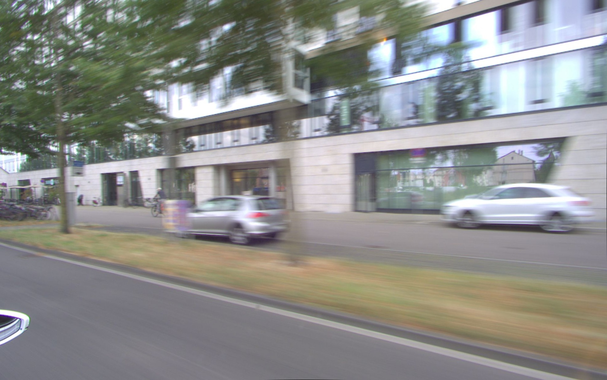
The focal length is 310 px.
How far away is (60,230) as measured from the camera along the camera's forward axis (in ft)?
36.8

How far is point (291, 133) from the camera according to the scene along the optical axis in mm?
5918

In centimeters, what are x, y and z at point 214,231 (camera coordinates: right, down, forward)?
(-277, 106, 961)

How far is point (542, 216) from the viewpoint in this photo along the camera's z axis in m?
10.4

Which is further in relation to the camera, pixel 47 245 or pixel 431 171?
pixel 431 171

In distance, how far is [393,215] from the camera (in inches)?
686

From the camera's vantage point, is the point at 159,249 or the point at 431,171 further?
the point at 431,171

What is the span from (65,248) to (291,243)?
654cm

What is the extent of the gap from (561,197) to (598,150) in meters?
5.35

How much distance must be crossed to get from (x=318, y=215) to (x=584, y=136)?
12.8 meters

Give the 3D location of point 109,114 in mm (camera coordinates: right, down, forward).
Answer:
(-6963, -2778, 11104)

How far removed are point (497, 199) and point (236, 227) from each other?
10319 millimetres

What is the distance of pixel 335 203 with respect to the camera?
19.9m

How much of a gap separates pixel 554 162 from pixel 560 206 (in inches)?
215

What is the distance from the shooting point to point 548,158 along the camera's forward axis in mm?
14356

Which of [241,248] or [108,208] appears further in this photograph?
[108,208]

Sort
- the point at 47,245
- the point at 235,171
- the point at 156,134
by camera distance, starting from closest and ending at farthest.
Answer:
the point at 47,245, the point at 156,134, the point at 235,171

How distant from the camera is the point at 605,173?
13054 mm

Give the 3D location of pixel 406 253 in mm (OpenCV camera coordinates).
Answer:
(2592, 1401, 7859)

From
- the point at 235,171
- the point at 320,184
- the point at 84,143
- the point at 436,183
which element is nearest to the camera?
the point at 84,143

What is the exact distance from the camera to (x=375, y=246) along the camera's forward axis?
9.18 meters

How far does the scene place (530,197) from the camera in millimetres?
11840

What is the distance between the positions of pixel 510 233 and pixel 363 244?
5.40 metres
